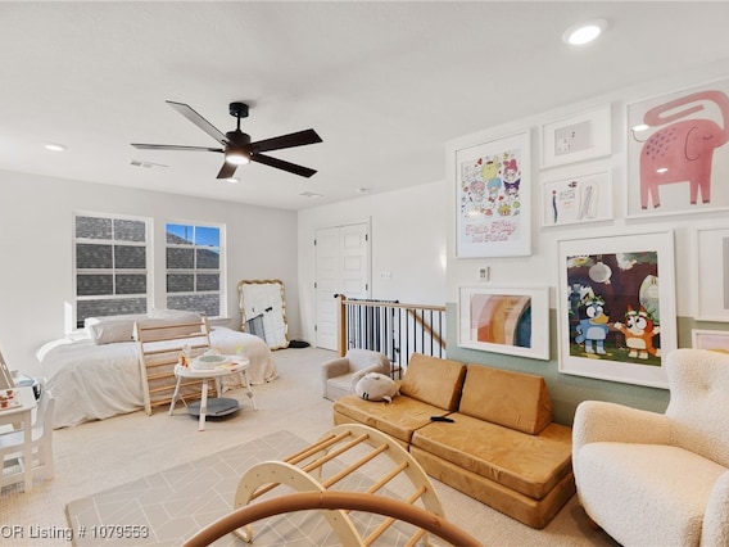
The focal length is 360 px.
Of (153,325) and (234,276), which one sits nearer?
(153,325)

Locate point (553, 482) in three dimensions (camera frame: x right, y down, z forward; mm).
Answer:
(1049, 1159, 1999)

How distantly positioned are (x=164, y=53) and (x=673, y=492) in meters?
3.23

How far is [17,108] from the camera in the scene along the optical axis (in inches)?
103

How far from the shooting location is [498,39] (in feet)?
6.27

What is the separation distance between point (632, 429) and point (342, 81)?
2.62 meters

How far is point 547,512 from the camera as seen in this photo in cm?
195

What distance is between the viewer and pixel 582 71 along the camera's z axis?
88.0 inches

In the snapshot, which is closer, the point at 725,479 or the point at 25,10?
the point at 725,479

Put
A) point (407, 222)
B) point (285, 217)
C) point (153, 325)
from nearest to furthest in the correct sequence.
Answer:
point (153, 325) → point (407, 222) → point (285, 217)

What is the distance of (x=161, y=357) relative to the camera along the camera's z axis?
3.91m

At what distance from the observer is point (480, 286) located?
314 centimetres

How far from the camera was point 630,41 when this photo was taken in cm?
195

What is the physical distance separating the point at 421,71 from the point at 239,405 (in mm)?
3397

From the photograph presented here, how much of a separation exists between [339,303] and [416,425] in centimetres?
249

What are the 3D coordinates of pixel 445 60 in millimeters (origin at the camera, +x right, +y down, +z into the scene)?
(476, -1245, 2102)

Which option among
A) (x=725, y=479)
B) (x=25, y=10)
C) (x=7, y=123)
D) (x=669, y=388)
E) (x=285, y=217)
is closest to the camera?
(x=725, y=479)

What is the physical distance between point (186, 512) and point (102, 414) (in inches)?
79.9

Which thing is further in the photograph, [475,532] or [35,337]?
[35,337]

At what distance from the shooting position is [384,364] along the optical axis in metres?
3.82

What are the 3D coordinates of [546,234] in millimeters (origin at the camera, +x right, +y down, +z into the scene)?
(1406, -303, 2794)

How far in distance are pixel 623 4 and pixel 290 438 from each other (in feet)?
11.3

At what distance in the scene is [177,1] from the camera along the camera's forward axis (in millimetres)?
1601
